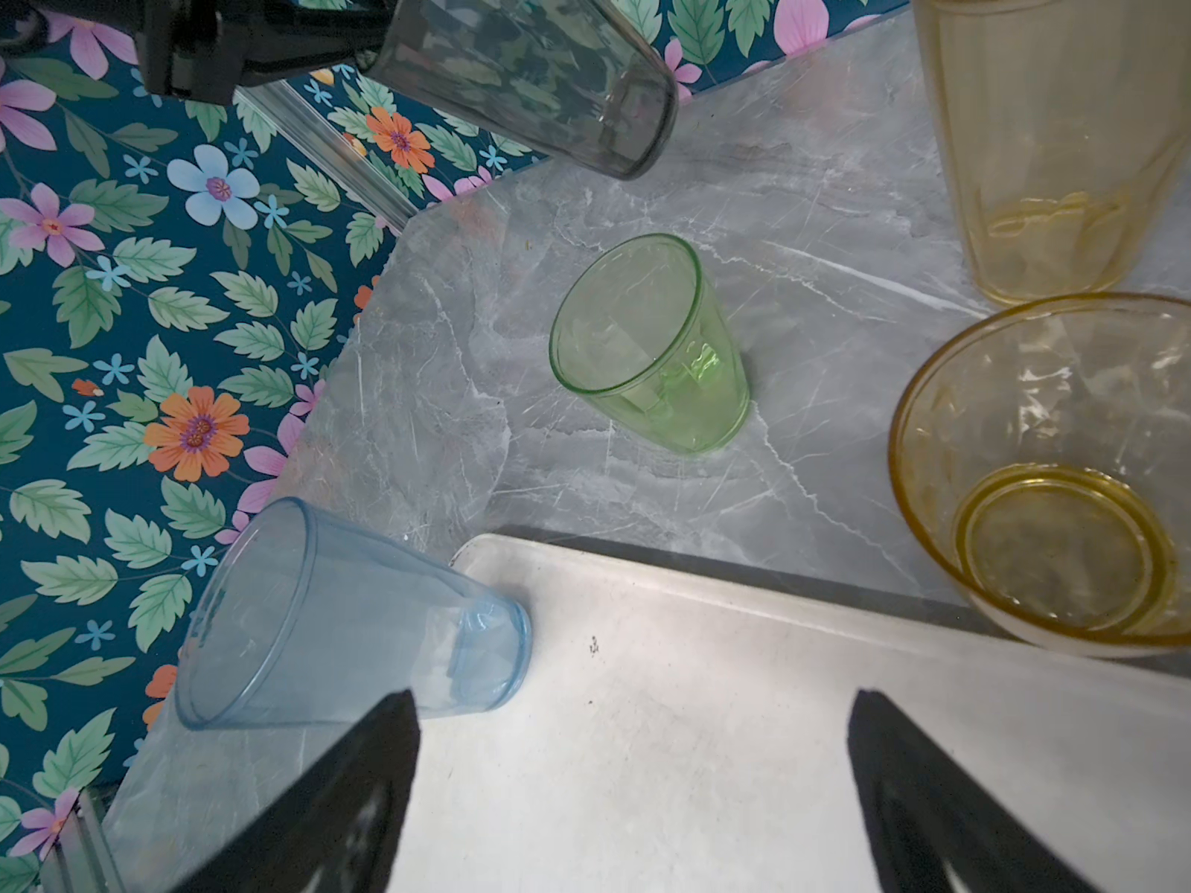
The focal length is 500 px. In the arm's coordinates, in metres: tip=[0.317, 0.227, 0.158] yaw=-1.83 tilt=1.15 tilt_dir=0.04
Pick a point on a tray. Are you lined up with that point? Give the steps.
Tray: at (658, 770)
Spot straight below the gripper: (824, 752)
Offset right in the image ≈ -0.073 m
Offset up in the image ≈ -0.005 m
Image right, in the arm's axes = (cos(yaw), sin(yaw)) = (cos(-1.83), sin(-1.83)) = (-0.256, -0.967)
Image up, in the arm's axes = (-sin(yaw), cos(yaw)) = (0.967, -0.256)
Move = offset right * image right + offset up * image up = -0.073 * (-0.256, -0.967) + (-0.005) * (0.967, -0.256) = (0.014, 0.072) m
Goal = tip + move = (0.317, 0.227) + (0.014, 0.072) = (0.331, 0.299) m
Distance to move = sqrt(0.014^2 + 0.072^2) = 0.073 m
Lined up (within 0.02 m)? 0.073 >= 0.02, so no
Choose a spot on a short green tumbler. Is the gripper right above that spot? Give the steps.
Short green tumbler: at (688, 376)
Spot straight below the gripper: (824, 752)
Offset right in the image ≈ -0.011 m
Offset up in the image ≈ 0.133 m
Image right, in the arm's axes = (cos(yaw), sin(yaw)) = (cos(-1.83), sin(-1.83)) = (-0.256, -0.967)
Image up, in the arm's axes = (-sin(yaw), cos(yaw)) = (0.967, -0.256)
Move = offset right * image right + offset up * image up = -0.011 * (-0.256, -0.967) + 0.133 * (0.967, -0.256) = (0.131, -0.023) m
Goal = tip + move = (0.317, 0.227) + (0.131, -0.023) = (0.448, 0.204) m
Distance to move = sqrt(0.131^2 + (-0.023)^2) = 0.133 m
Lined up (within 0.02 m)? 0.133 >= 0.02, so no
